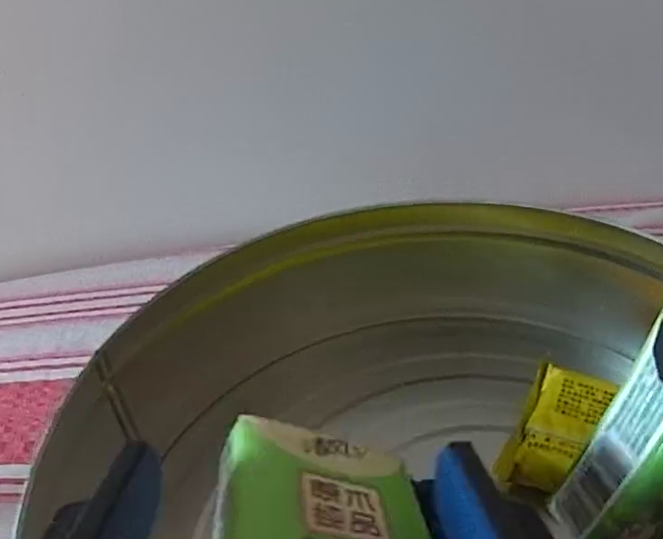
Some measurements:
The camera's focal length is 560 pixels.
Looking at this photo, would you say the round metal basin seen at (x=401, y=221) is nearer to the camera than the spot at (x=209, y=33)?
Yes

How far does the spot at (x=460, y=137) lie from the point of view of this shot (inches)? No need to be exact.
Approx. 13in

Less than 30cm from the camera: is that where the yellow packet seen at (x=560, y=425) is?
Yes

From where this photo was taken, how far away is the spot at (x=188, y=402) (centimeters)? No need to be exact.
Approx. 20cm

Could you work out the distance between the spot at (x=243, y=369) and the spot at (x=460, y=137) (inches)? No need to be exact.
Approx. 8in

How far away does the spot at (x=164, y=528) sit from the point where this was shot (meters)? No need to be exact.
Approx. 0.17m

